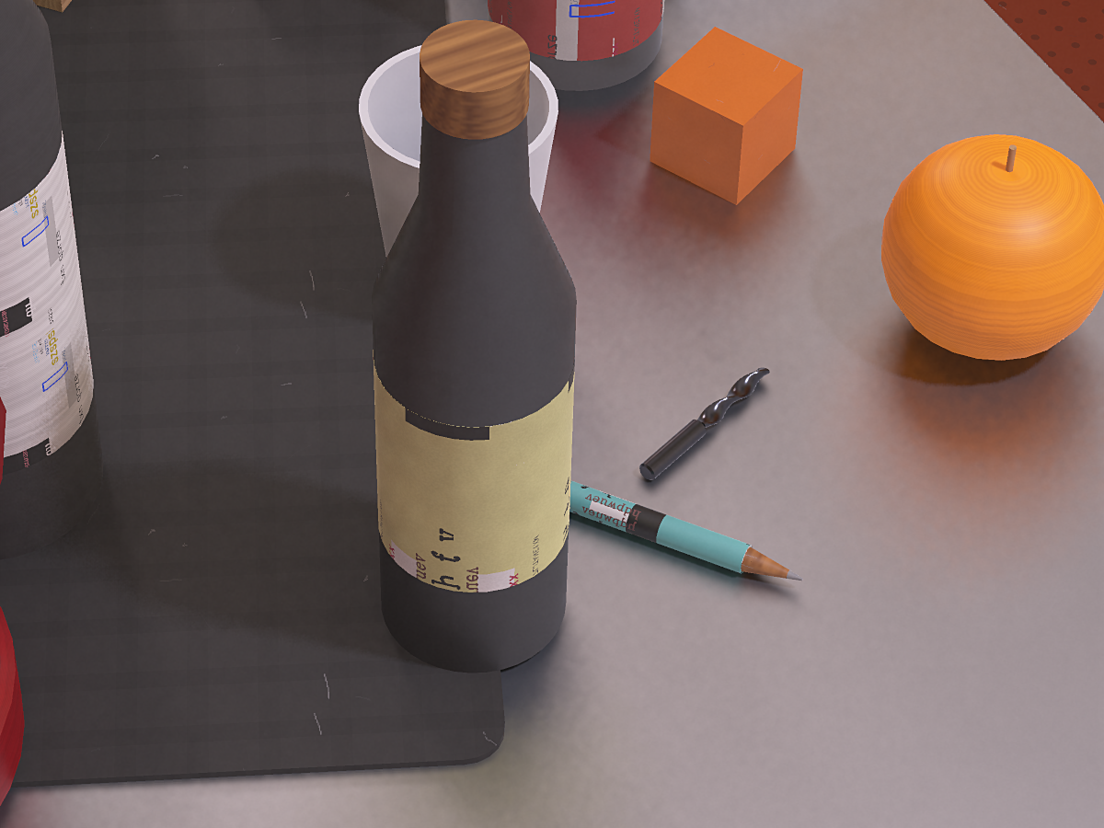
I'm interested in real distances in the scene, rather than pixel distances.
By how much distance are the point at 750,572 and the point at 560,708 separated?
8.3 cm

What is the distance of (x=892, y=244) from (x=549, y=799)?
23.7 centimetres

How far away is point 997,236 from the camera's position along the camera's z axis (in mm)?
1067

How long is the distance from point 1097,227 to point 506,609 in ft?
0.817

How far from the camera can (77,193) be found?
1.164m

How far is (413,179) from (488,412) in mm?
151

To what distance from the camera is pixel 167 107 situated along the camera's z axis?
3.928ft

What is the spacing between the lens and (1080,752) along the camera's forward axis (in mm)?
1003

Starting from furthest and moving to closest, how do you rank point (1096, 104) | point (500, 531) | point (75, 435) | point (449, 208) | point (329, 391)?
point (1096, 104) → point (329, 391) → point (75, 435) → point (500, 531) → point (449, 208)

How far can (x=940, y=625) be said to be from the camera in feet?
3.403

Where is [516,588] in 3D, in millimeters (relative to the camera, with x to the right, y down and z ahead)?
(-11, 54, 991)

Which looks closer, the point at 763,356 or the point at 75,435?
the point at 75,435

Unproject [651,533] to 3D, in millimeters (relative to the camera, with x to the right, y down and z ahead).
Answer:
(33, 39, 1053)

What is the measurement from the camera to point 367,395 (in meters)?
1.098

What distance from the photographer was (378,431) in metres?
0.964

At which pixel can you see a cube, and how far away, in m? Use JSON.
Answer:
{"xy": [725, 115], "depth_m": 1.146}

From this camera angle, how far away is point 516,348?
3.003ft

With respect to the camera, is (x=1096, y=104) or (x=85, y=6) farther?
(x=1096, y=104)
